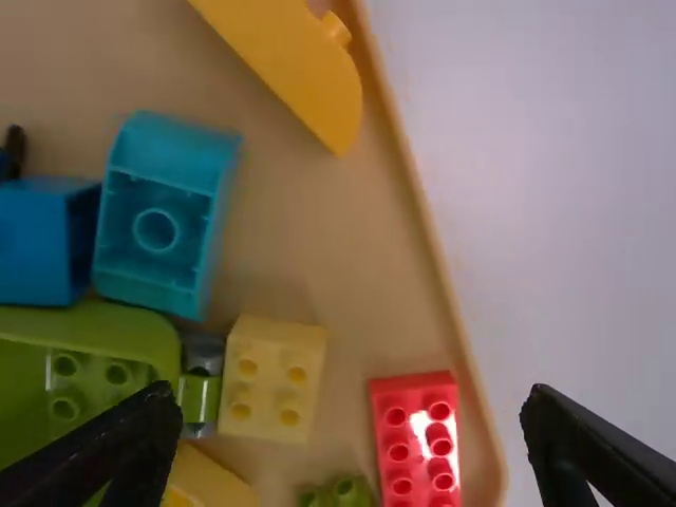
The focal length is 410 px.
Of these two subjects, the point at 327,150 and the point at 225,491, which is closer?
the point at 327,150

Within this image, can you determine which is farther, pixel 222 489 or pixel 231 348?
pixel 222 489

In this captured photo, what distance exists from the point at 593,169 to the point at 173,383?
15.7 centimetres

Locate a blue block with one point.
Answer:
[37, 241]

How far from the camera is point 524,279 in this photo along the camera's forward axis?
0.504 feet

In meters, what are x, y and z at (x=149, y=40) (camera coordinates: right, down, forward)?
(-0.061, -0.067, 0.126)

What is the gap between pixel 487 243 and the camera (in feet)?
0.49

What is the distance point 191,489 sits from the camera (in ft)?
0.48

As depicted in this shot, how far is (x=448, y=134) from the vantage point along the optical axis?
0.14 meters

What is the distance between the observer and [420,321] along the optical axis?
15.6 centimetres

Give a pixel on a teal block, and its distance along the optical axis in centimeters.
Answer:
[164, 211], 11.9 centimeters

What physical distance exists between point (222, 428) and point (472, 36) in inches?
6.09

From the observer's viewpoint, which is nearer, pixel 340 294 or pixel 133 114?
pixel 133 114

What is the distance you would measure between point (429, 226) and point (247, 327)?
0.07m

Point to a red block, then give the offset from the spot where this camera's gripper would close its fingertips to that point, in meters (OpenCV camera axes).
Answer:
(419, 435), offset (0.028, 0.034, 0.064)

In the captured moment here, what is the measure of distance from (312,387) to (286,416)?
1.5 centimetres

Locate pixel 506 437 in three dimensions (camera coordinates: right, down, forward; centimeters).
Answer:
(6.7, 7.6, 17.3)

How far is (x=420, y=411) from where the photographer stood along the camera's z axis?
0.16m

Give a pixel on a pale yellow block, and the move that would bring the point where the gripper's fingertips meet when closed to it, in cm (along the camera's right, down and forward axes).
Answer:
(273, 378), offset (-2.5, 0.6, 4.3)

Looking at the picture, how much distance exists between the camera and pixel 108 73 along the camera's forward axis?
5.07 inches

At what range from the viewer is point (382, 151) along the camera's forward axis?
138 mm
